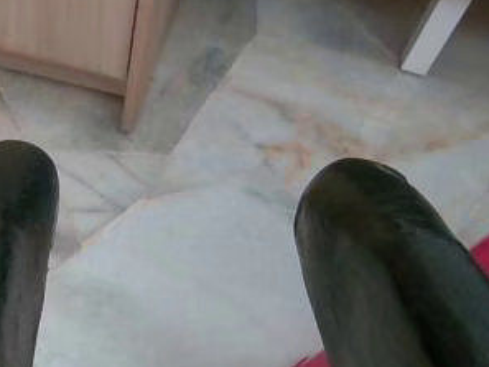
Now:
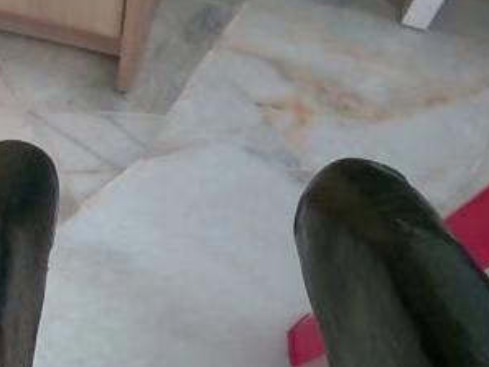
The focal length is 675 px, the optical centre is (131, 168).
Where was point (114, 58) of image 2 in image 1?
[119, 98]
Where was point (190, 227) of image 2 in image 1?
[191, 268]
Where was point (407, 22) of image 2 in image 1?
[406, 67]
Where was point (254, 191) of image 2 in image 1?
[255, 233]
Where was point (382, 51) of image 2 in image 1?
[382, 96]
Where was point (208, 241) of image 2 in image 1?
[208, 281]
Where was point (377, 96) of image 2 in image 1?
[377, 140]
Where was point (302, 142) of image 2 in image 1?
[302, 184]
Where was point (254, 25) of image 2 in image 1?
[256, 68]
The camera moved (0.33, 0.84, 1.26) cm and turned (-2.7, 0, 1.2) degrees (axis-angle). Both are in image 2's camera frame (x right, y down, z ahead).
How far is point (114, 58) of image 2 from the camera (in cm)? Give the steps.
Match in image 1: (119, 98)
Lens distortion: small
Corrected for the turn = (119, 98) rotated by (2.7, 0, -1.2) degrees = (117, 66)
Parallax in y = 66 − 58 = 8 px, too small to triangulate
Depth by eye ≈ 89.9 cm
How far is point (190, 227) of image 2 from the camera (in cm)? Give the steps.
Match in image 1: (191, 268)
Lens distortion: small
Corrected for the turn = (191, 268) rotated by (2.7, 0, -1.2) degrees = (192, 234)
Parallax in y = 234 − 227 = 7 px, too small to triangulate
Depth by eye ≈ 76.0 cm
